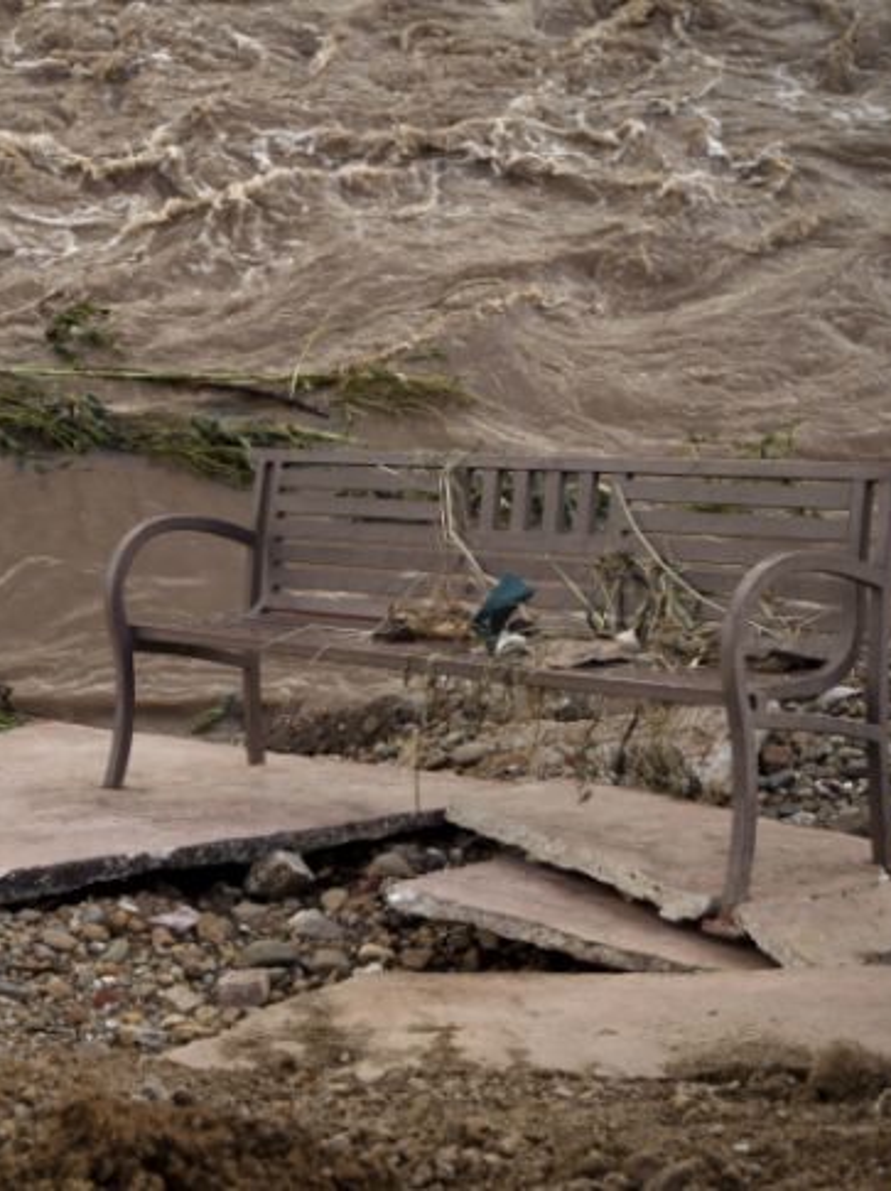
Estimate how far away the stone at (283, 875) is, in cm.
489.8
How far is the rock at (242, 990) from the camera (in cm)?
432.8
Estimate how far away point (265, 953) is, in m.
4.52
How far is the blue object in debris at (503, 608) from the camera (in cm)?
506.2
